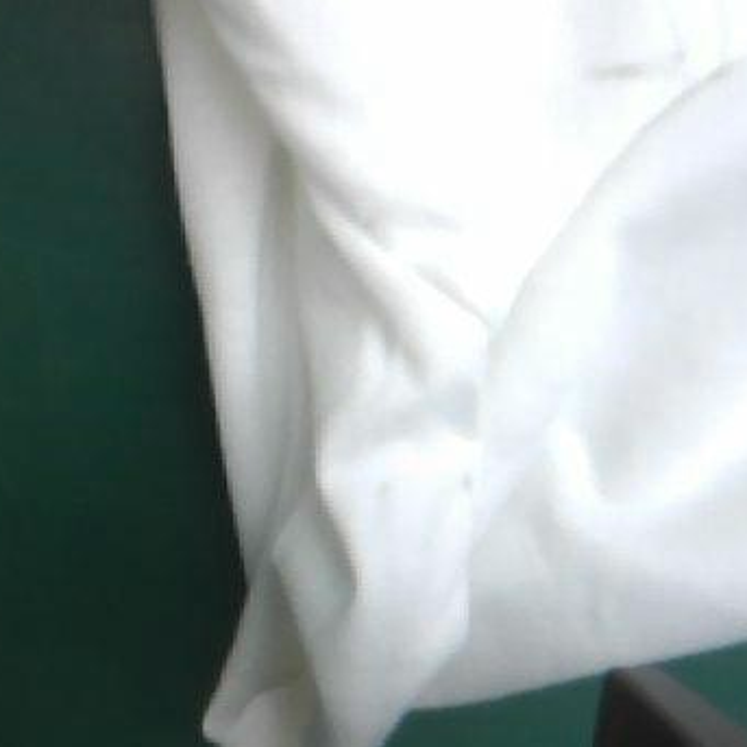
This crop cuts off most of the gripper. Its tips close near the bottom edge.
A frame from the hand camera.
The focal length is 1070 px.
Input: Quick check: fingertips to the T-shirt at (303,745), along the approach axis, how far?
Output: 1.5 centimeters
